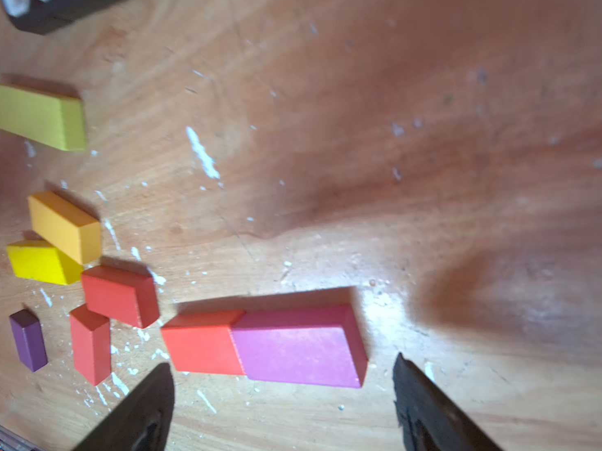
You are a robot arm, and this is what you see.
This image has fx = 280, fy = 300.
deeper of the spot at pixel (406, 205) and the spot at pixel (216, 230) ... the spot at pixel (216, 230)
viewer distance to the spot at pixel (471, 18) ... 0.084 metres
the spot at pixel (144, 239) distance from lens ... 0.175 metres
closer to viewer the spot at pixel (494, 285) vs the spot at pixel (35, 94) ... the spot at pixel (494, 285)
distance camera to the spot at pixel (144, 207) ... 0.168 metres
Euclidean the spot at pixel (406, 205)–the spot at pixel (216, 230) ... 0.096 metres
